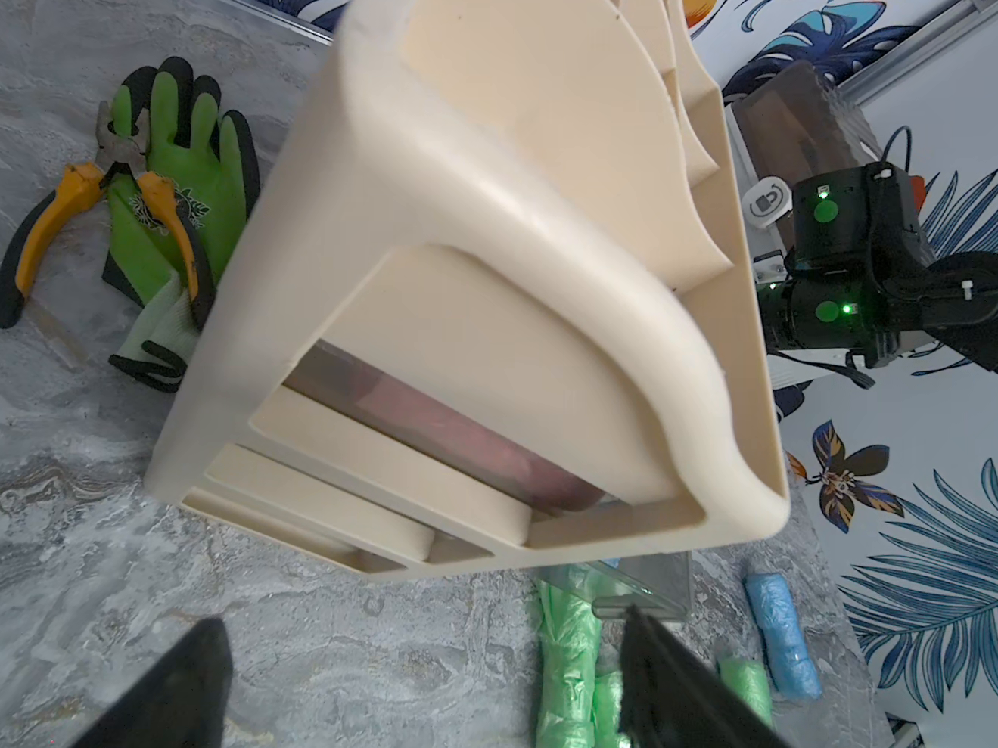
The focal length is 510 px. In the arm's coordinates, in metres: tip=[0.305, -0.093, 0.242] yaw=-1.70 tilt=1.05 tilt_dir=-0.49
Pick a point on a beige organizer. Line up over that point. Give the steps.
Beige organizer: at (479, 379)
Going straight down, the gripper lands at: (200, 644)
Gap right in the picture ≈ 0.011 m
Gap up in the picture ≈ 0.054 m
Picture right, in the arm's axes = (cos(yaw), sin(yaw)) = (cos(-1.70), sin(-1.70)) = (-0.129, -0.992)
Picture up, in the arm's axes = (-sin(yaw), cos(yaw)) = (0.992, -0.129)
Move = gap right × picture right + gap up × picture up = 0.011 × (-0.129, -0.992) + 0.054 × (0.992, -0.129) = (0.052, -0.018) m
Goal = tip + move = (0.305, -0.093) + (0.052, -0.018) = (0.357, -0.111) m
Distance to move = √(0.052² + (-0.018)²) = 0.055 m
Lined up before the move (within 0.02 m)? 0.055 ≥ 0.02, so no
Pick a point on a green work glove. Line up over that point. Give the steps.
Green work glove: at (202, 149)
Going straight down, the gripper lands at: (200, 644)
Gap right in the picture ≈ -0.060 m
Gap up in the picture ≈ 0.292 m
Picture right, in the arm's axes = (cos(yaw), sin(yaw)) = (cos(-1.70), sin(-1.70)) = (-0.129, -0.992)
Picture up, in the arm's axes = (-sin(yaw), cos(yaw)) = (0.992, -0.129)
Move = gap right × picture right + gap up × picture up = -0.060 × (-0.129, -0.992) + 0.292 × (0.992, -0.129) = (0.297, 0.022) m
Goal = tip + move = (0.305, -0.093) + (0.297, 0.022) = (0.602, -0.071) m
Distance to move = √(0.297² + 0.022²) = 0.298 m
Lined up before the move (within 0.02 m)? 0.298 ≥ 0.02, so no
